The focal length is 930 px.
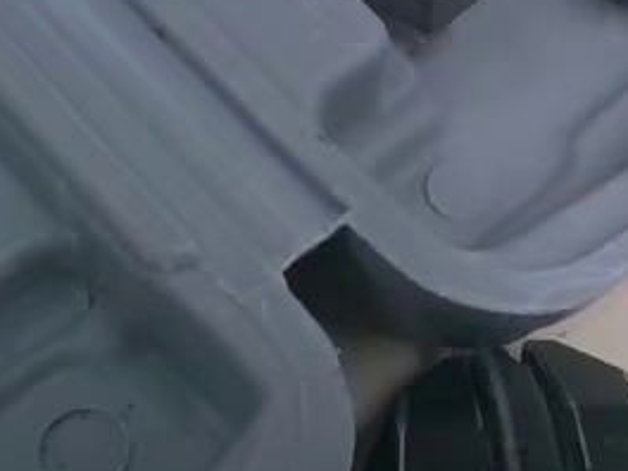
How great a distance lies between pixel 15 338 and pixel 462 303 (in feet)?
0.126

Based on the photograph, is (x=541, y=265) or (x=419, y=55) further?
(x=419, y=55)

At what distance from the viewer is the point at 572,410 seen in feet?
0.237

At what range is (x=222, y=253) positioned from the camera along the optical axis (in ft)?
0.251

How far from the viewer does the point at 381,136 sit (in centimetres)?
9.1

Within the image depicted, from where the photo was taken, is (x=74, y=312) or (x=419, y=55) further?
(x=419, y=55)

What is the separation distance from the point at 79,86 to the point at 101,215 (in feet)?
0.037

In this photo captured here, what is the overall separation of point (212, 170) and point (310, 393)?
21 mm

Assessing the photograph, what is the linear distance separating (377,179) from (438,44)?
0.98 inches

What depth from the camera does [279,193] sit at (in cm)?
7.9

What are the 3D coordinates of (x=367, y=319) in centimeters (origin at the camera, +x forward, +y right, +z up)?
(8.4, 0.5, -0.8)

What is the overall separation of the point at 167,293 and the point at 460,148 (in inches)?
1.57

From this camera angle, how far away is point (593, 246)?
0.271 feet

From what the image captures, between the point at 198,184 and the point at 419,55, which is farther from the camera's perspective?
the point at 419,55

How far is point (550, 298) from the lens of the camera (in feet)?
0.257

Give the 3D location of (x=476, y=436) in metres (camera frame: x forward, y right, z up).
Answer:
(0.071, 0.013, -0.016)

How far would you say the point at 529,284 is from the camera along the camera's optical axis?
7.9 cm

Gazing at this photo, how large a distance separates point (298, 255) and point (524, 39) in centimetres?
4.7

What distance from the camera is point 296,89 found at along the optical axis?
8.4cm

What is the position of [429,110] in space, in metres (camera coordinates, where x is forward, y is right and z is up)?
(0.098, 0.012, 0.013)

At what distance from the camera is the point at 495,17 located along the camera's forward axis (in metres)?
0.108
